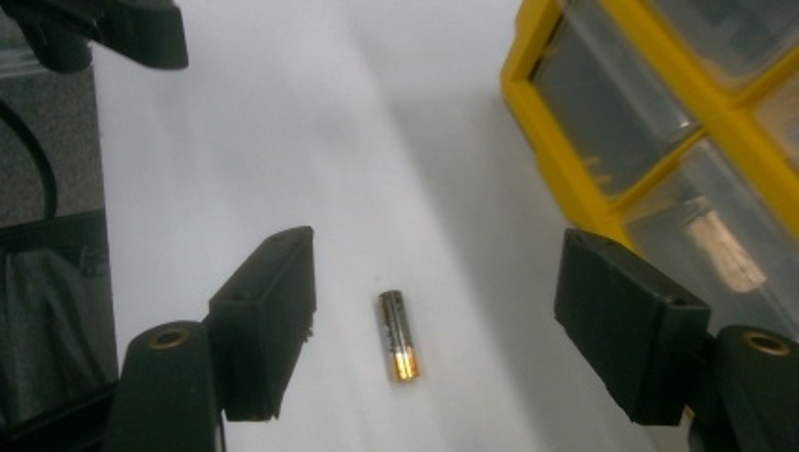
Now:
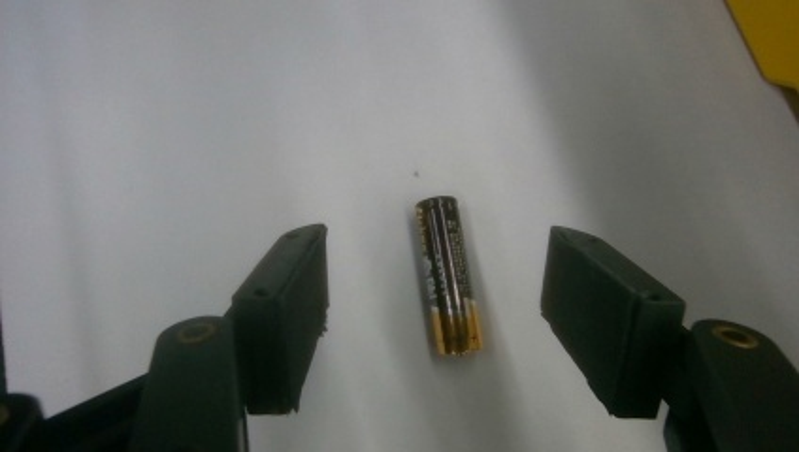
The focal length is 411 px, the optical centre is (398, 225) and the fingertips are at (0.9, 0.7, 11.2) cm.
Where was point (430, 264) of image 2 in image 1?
[388, 329]
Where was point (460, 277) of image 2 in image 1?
[405, 335]
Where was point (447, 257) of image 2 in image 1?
[397, 324]
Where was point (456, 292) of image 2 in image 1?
[403, 344]
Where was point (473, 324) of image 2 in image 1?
[414, 362]
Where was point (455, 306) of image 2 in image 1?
[402, 351]
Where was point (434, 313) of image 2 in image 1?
[390, 357]
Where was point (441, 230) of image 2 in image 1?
[393, 309]
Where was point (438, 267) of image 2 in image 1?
[392, 330]
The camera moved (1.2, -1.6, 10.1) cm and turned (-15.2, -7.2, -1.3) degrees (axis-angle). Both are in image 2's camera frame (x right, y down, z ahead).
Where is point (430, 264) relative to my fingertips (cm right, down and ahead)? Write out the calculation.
In image 1: (388, 329)
Lens distortion: small
Without the rotation = (388, 329) rotated by (15.2, 7.2, 1.3) degrees = (439, 218)
Shift in y = 218 - 264 = -46 px
Pixels from centre = 218 - 225 = -7 px
Depth = (focal length · move down - pixels from centre · move ahead) / shift = (411 · (-1.6) - (-7) · 10.1) / (-46) = (-657.6 - (-70.7)) / (-46) = -586.9 / (-46) = 12.8 cm
Right of the camera = (x - centre x) · depth / focal length = (430 - 398) · 12.8 / 411 = 1.0 cm
Down from the camera = (y - centre y) · depth / focal length = (264 - 225) · 12.8 / 411 = 1.2 cm
Offset = (right, down, depth) - fingertips = (1.0, 1.2, 12.8) - (0.9, 0.7, 11.2) = (0.1, 0.5, 1.6) cm
Between the fingers? maybe
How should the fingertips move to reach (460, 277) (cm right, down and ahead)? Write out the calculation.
In image 1: (405, 335)
Lens distortion: small
Without the rotation = (405, 335) rotated by (15.2, 7.2, 1.3) degrees = (455, 225)
Shift in y = 225 - 277 = -52 px
Pixels from centre = 225 - 225 = 0 px
Depth = (focal length · move down - pixels from centre · move ahead) / shift = (411 · (-1.6) - 0 · 10.1) / (-52) = (-657.6 - 0) / (-52) = -657.6 / (-52) = 12.6 cm
Right of the camera = (x - centre x) · depth / focal length = (460 - 398) · 12.6 / 411 = 1.9 cm
Down from the camera = (y - centre y) · depth / focal length = (277 - 225) · 12.6 / 411 = 1.6 cm
Offset = (right, down, depth) - fingertips = (1.9, 1.6, 12.6) - (0.9, 0.7, 11.2) = (1.0, 0.9, 1.4) cm
Between the fingers? maybe
